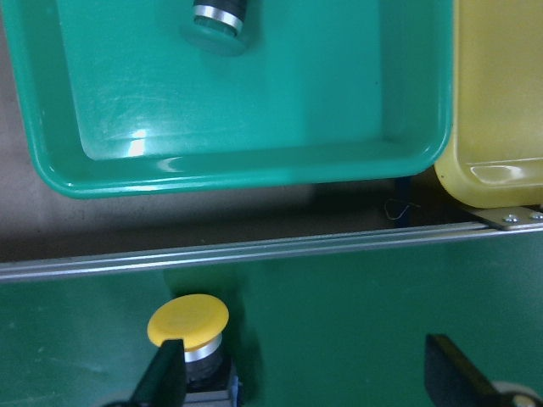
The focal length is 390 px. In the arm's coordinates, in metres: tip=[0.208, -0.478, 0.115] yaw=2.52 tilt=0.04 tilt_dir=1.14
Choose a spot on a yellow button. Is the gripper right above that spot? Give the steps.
Yellow button: at (193, 318)
Spot straight below the gripper: (294, 295)
Error right in the picture ≈ -0.050 m
Error up in the picture ≈ -0.002 m
Picture right, in the arm's axes = (cos(yaw), sin(yaw)) = (cos(2.52), sin(2.52)) = (-0.813, 0.582)
Picture up, in the arm's axes = (-sin(yaw), cos(yaw)) = (-0.582, -0.813)
Move = error right × picture right + error up × picture up = -0.050 × (-0.813, 0.582) + (-0.002) × (-0.582, -0.813) = (0.042, -0.027) m
Target = tip + move = (0.208, -0.478) + (0.042, -0.027) = (0.250, -0.505) m
Distance to move = √(0.042² + (-0.027)²) = 0.050 m
Lined up (within 0.02 m)? 0.050 ≥ 0.02, so no
